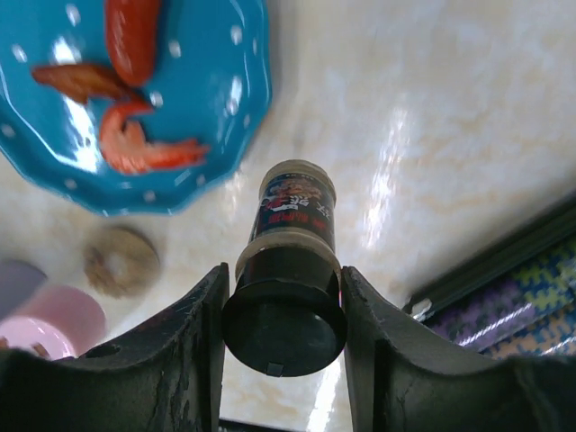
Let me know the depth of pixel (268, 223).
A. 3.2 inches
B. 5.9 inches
B. 5.9 inches
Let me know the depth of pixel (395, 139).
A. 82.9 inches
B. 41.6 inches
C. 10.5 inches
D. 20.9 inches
C. 10.5 inches
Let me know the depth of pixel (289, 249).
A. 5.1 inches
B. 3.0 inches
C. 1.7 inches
A. 5.1 inches
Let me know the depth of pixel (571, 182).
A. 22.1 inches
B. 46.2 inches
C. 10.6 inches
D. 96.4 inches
C. 10.6 inches
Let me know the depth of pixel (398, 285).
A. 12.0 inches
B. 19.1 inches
A. 12.0 inches
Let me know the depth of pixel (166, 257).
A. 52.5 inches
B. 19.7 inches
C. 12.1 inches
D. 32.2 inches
C. 12.1 inches
